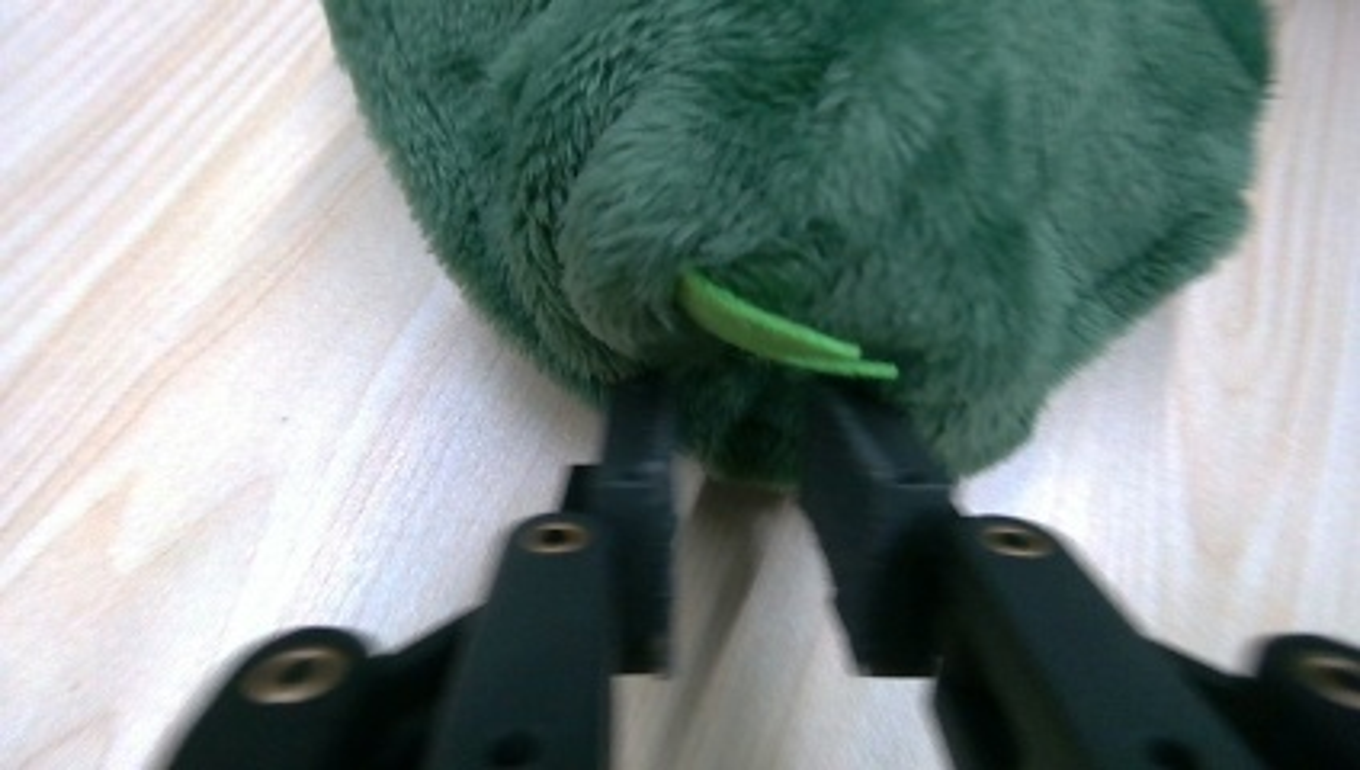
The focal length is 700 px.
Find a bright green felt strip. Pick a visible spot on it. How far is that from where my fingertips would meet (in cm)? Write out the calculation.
Where the fingertips would meet: at (739, 431), depth: about 11.4 cm
Bright green felt strip: at (771, 338), depth: about 8.1 cm
Ahead = object depth - fingertip depth = 8.1 - 11.4 = -3.3 cm
Right of the fingertips: about 0.1 cm
Down from the fingertips: about -1.3 cm
Distance = sqrt(ahead^2 + right^2 + down^2) = sqrt((-3.3)^2 + 0.1^2 + (-1.3)^2) = 3.5 cm
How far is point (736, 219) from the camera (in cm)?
7.7
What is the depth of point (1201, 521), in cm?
13.3
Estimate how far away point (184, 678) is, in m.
0.11
